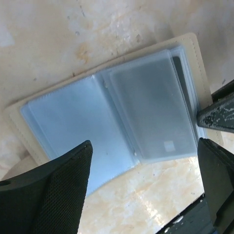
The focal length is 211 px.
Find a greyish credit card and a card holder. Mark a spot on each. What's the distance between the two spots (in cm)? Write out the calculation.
Greyish credit card: pixel (152, 109), depth ≈ 17.4 cm
Card holder: pixel (84, 117), depth ≈ 17.2 cm
Gap in the image plane ≈ 5.6 cm
Depth gap = 17.4 − 17.2 = 0.2 cm
Total distance = √(gap in the image plane² + depth gap²) = √(5.6² + 0.2²) = 5.6 cm
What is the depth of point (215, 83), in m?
0.22
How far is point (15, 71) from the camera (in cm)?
15.2
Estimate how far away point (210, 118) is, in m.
0.16
